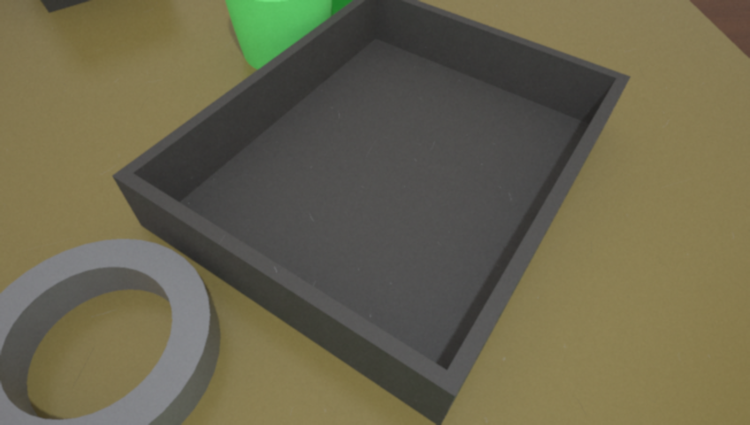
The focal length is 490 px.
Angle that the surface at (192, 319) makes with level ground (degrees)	0
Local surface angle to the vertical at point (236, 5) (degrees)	3
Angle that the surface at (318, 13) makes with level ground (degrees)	86
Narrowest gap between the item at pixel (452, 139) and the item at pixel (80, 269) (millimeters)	9
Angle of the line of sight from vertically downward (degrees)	38
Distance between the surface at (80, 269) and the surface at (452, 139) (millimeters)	244
